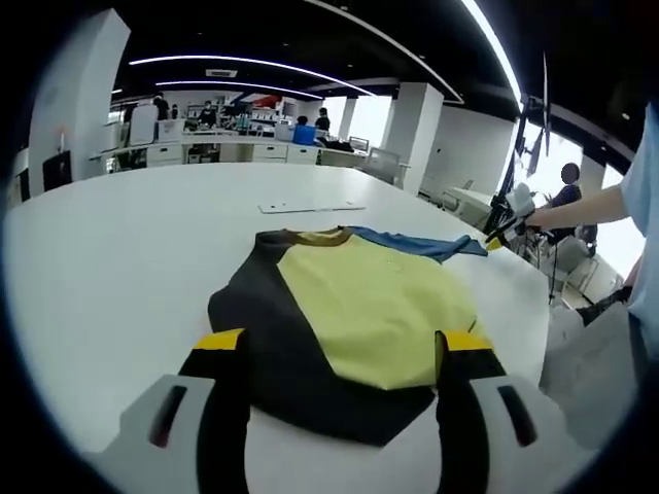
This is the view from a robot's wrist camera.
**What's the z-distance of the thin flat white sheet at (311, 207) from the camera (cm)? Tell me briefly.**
Along the camera's viewing axis, the thin flat white sheet at (311, 207) is 53 cm out.

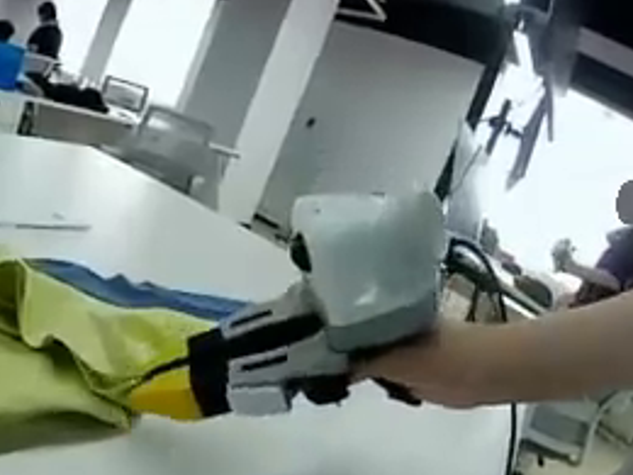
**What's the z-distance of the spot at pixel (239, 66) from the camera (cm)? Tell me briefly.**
Along the camera's viewing axis, the spot at pixel (239, 66) is 433 cm out.

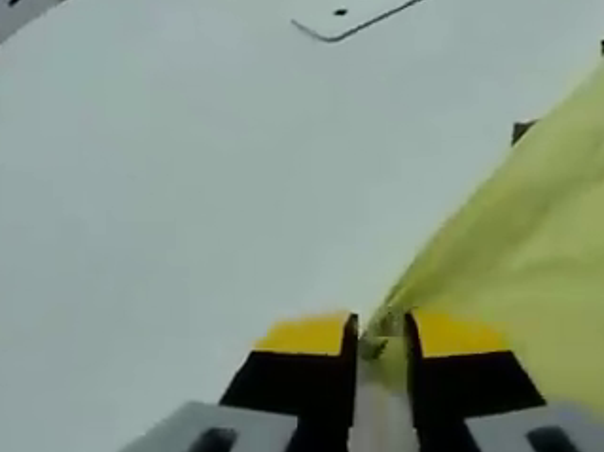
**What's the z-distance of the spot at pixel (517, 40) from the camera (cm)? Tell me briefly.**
Along the camera's viewing axis, the spot at pixel (517, 40) is 21 cm out.

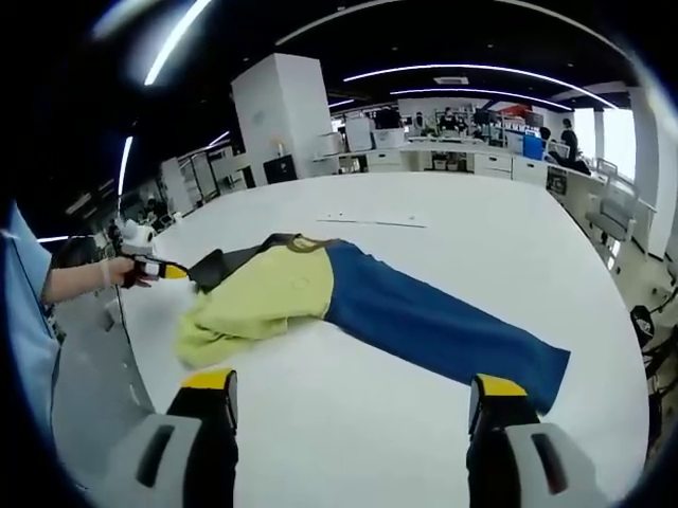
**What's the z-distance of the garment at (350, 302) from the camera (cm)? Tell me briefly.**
Along the camera's viewing axis, the garment at (350, 302) is 29 cm out.

